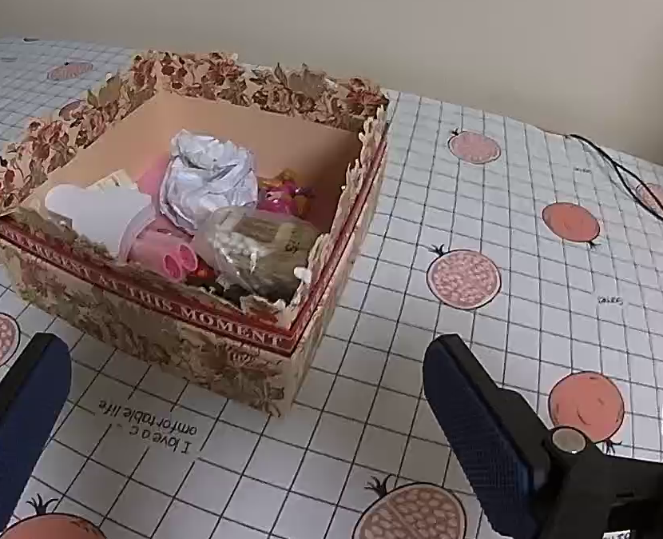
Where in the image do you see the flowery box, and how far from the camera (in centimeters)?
(167, 329), 26.2 centimeters

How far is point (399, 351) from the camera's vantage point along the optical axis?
13.50 inches

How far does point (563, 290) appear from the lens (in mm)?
398

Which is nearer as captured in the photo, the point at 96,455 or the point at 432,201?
the point at 96,455

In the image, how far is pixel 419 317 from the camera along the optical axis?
366 millimetres

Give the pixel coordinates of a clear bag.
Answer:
(259, 249)

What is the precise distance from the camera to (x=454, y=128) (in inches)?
22.50

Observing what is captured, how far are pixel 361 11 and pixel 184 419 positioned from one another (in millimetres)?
556

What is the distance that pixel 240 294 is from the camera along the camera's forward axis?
0.282 m

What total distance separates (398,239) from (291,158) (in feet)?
0.395

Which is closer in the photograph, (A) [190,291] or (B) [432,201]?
(A) [190,291]

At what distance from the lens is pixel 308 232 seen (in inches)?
12.44

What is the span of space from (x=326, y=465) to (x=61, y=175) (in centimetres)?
28.2

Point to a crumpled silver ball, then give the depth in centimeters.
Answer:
(211, 177), 38.0 centimeters

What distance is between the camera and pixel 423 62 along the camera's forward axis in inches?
24.56

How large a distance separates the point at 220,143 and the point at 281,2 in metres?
0.362

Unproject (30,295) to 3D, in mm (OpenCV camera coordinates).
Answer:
(-220, 25, 315)

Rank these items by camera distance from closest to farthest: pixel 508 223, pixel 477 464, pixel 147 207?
pixel 477 464 → pixel 147 207 → pixel 508 223

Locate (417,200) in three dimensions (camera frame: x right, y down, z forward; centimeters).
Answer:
(8.3, -6.4, 46.3)

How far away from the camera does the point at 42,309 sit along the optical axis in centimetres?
32.3
